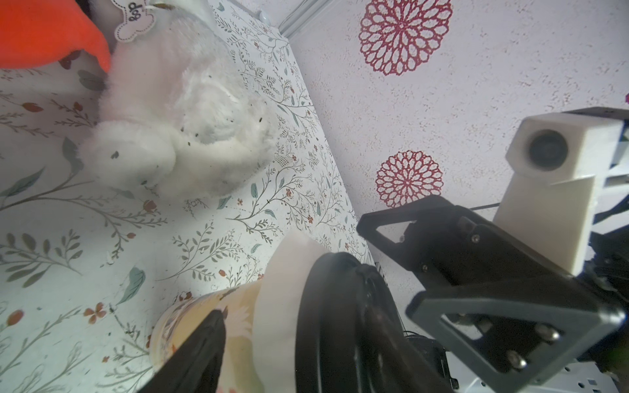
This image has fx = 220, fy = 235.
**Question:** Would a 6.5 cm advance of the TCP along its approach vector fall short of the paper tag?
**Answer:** yes

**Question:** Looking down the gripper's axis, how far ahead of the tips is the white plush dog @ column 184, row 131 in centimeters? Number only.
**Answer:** 8.0

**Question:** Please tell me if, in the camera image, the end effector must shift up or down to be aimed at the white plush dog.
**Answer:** up

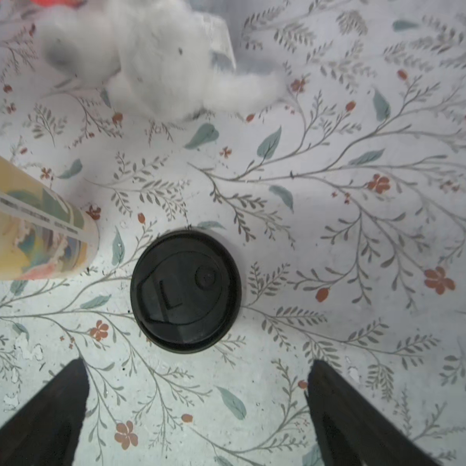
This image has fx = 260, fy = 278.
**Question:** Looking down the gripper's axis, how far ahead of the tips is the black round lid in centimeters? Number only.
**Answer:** 9.3

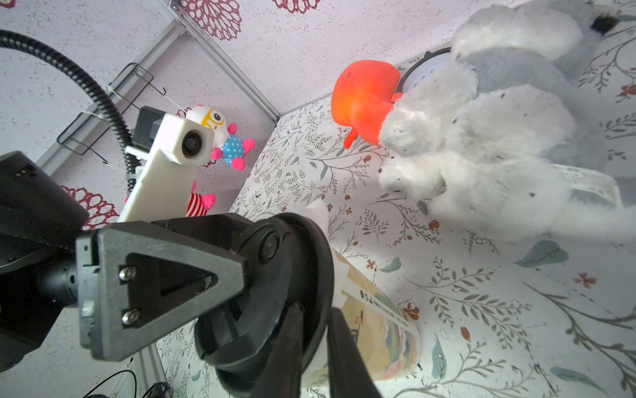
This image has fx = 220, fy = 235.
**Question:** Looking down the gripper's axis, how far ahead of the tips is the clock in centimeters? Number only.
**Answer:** 33.9

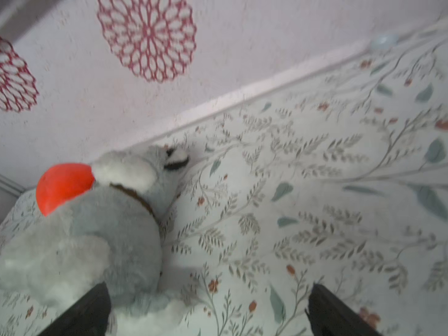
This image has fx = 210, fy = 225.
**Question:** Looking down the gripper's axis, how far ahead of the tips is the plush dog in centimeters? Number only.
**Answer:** 9.2

